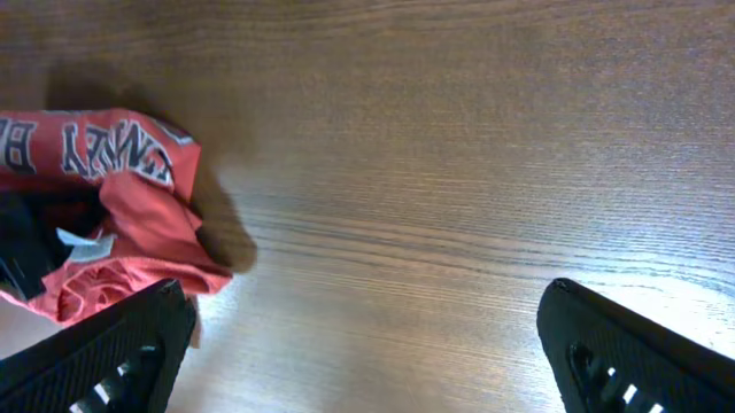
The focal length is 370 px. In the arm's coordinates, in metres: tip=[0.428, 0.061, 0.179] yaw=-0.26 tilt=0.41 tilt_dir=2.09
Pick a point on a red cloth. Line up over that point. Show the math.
Red cloth: pixel (110, 149)
Where the gripper would land: (441, 218)
Gap right in the image ≈ -0.268 m
Gap up in the image ≈ 0.049 m
Image right, in the arm's axes = (cos(yaw), sin(yaw)) = (cos(-0.26), sin(-0.26)) = (0.966, -0.257)
Image up, in the arm's axes = (-sin(yaw), cos(yaw)) = (0.257, 0.966)
Move = gap right · image right + gap up · image up = -0.268 · (0.966, -0.257) + 0.049 · (0.257, 0.966) = (-0.246, 0.116) m
New position = tip + move = (0.428, 0.061) + (-0.246, 0.116) = (0.182, 0.177) m
Length of the move = √((-0.246)² + 0.116²) = 0.272 m
Lined up before moving (within 0.02 m)? 0.272 ≥ 0.02, so no
